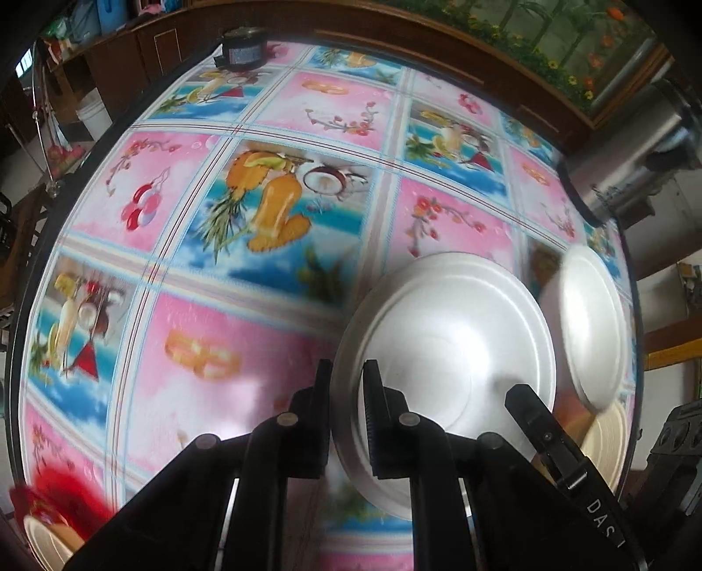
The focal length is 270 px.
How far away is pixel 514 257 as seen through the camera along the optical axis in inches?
8.50

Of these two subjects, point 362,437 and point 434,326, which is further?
point 434,326

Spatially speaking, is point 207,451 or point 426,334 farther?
point 426,334

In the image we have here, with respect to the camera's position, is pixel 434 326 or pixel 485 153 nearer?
pixel 434 326

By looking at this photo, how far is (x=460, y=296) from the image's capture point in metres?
0.136

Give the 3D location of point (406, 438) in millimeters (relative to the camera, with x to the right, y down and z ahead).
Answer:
(17, 41, 70)

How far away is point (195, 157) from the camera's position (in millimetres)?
186

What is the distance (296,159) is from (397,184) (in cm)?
8.7

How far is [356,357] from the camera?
112 mm

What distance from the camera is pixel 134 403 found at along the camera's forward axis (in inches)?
5.04

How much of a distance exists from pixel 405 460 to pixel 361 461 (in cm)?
4.1

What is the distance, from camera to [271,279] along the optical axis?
0.169m

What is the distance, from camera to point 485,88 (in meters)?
0.714

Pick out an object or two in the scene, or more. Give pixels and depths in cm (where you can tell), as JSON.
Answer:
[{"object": "bowl", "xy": [592, 325]}, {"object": "white plate", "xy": [447, 364], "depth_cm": 15.2}, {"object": "fruit-print tablecloth", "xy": [263, 131], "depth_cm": 20.4}]

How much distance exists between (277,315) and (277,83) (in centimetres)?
26.8

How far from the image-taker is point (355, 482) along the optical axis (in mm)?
95

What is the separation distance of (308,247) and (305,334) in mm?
58

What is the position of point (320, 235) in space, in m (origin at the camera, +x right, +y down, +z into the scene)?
(-0.019, -0.043, 0.185)
